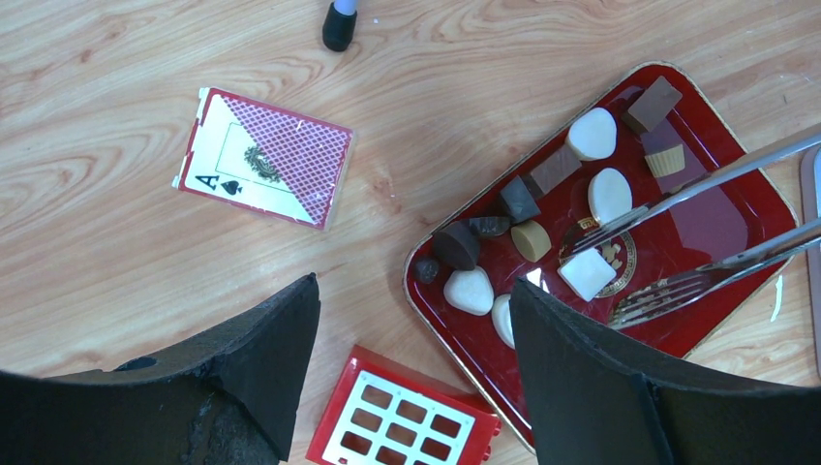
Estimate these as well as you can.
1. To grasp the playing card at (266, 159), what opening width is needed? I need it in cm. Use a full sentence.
A grasp on the playing card at (266, 159) requires a jaw opening of about 6.3 centimeters.
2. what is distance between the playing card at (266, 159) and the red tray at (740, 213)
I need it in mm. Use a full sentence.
The actual distance between the playing card at (266, 159) and the red tray at (740, 213) is close to 326 millimeters.
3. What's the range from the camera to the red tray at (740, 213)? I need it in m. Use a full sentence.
The red tray at (740, 213) appears at a camera distance of 0.296 meters.
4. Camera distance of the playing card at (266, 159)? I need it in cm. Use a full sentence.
The playing card at (266, 159) is at a depth of 25.1 centimeters.
